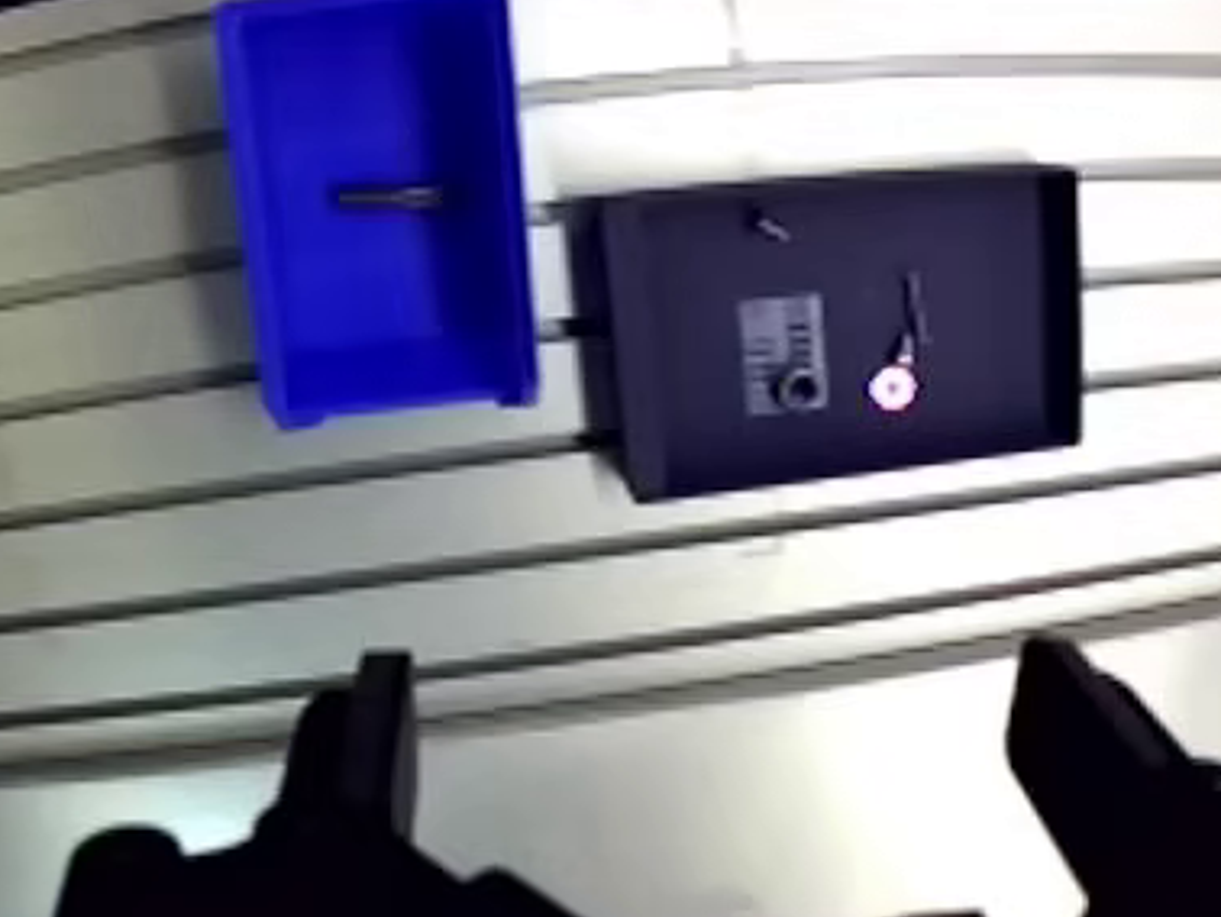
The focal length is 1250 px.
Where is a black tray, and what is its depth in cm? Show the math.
Position in the image: (993, 250)
Edge pixels: (818, 180), (839, 477)
Size in the image = √((839 − 818)² + (477 − 180)²) = 298 px
True size ≈ 13.1 cm
Distance = focal length × true size ÷ size in the image = 1250 × 13.1 ÷ 298 = 54.9 cm
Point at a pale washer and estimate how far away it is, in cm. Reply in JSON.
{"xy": [889, 389], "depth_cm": 52.3}
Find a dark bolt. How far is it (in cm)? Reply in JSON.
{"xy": [389, 198], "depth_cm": 48.4}
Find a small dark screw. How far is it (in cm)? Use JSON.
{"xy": [902, 314], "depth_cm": 51.5}
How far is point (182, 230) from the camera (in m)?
0.49
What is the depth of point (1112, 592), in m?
0.58
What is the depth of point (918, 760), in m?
0.59
